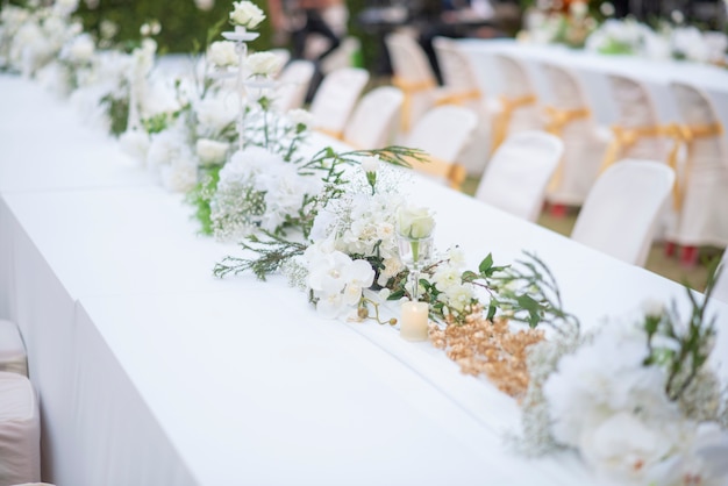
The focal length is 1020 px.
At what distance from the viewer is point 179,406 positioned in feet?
5.48

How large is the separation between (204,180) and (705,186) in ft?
10.0

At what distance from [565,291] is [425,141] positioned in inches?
84.2

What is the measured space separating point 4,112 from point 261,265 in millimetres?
2935

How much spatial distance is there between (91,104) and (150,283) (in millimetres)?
2347

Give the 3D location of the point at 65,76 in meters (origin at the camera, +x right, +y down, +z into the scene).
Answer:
(-1.50, -0.84, 5.12)

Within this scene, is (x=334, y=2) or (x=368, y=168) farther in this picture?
(x=334, y=2)

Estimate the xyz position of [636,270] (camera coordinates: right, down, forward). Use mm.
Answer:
(655, 66, 2445)

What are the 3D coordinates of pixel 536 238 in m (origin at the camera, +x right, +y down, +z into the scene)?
(0.46, -0.01, 2.71)

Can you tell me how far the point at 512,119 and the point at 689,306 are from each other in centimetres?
464

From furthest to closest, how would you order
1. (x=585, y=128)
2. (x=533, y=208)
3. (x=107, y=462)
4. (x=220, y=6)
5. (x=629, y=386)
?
(x=220, y=6) → (x=585, y=128) → (x=533, y=208) → (x=107, y=462) → (x=629, y=386)

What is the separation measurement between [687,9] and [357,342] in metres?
12.1

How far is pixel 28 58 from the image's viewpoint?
19.1ft

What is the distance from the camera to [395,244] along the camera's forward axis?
2.11m

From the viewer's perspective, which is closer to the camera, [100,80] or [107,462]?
[107,462]

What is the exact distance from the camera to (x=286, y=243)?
92.9 inches

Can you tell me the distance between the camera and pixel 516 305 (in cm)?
201

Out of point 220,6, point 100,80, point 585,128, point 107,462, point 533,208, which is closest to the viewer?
point 107,462

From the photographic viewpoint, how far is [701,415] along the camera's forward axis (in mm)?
1420

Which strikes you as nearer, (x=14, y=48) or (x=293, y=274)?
(x=293, y=274)

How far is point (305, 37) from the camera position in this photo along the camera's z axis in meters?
10.7

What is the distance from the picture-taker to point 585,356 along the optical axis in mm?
1408

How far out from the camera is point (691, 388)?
1416mm
